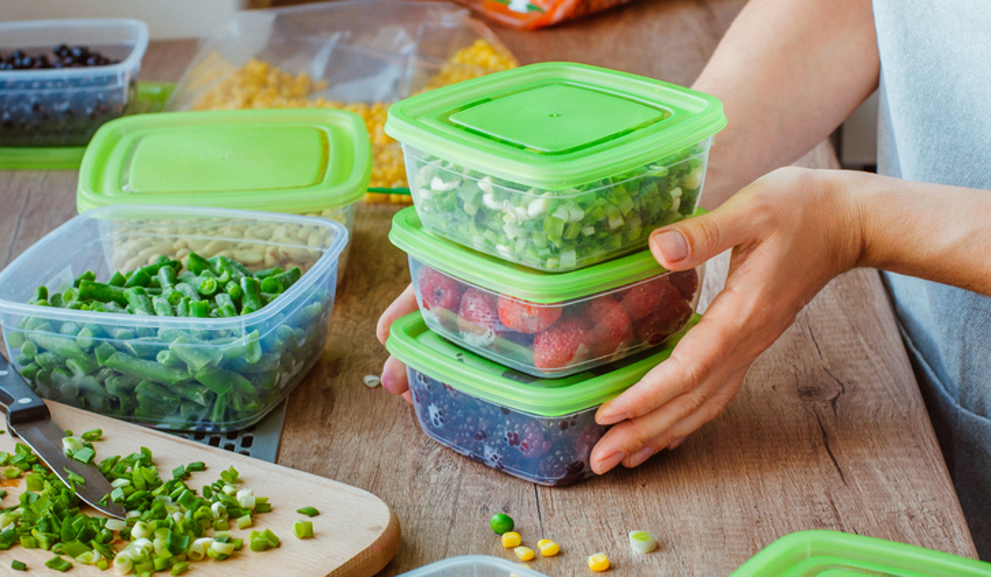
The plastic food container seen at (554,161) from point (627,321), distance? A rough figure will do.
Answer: 4 in.
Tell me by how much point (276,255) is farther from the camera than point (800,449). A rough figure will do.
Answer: 5 in.
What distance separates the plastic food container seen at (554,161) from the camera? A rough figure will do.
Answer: 22 in.
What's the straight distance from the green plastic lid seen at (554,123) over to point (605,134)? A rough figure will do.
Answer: 1 in.
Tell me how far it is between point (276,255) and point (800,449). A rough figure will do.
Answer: 13 in.
